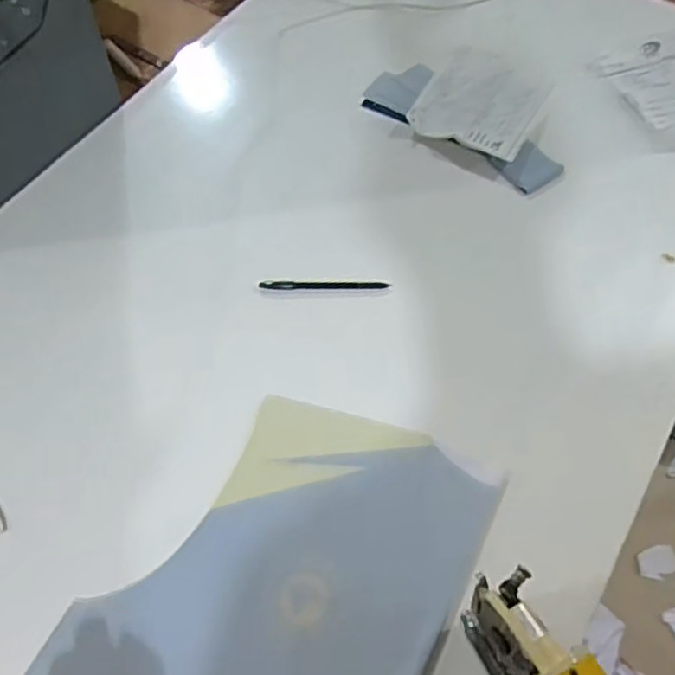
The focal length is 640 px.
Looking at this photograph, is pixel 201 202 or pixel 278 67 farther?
pixel 278 67

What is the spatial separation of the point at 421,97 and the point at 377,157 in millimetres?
119

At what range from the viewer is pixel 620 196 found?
0.802m

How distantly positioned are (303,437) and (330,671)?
7.99 inches

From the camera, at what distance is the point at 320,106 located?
858 millimetres

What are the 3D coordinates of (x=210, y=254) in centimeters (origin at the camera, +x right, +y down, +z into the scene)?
(-14.6, -9.5, 73.8)

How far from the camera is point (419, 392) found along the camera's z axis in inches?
26.27

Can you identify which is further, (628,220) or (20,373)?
(628,220)

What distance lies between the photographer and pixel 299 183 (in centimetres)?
78.9

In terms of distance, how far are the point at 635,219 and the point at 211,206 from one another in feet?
1.700

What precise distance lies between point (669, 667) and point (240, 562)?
1.065 metres

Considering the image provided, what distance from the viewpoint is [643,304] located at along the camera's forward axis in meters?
0.726

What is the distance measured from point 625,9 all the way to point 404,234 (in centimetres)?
53.3

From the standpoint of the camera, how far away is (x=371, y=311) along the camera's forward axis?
0.718 meters

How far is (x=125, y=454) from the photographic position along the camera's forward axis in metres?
0.658

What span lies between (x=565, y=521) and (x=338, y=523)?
216mm

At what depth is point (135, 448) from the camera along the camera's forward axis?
0.659 m

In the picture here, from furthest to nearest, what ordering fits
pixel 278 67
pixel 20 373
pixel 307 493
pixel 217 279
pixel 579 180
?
pixel 278 67
pixel 579 180
pixel 217 279
pixel 20 373
pixel 307 493

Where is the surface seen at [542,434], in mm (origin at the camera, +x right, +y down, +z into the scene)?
(206, 98, 646)

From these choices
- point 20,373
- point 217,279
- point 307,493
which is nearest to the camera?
point 307,493

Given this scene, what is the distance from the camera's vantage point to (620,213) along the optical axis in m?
0.791

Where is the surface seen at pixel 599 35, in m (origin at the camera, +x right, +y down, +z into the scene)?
(0.377, -0.435, 0.924)

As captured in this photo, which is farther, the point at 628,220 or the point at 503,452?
the point at 628,220
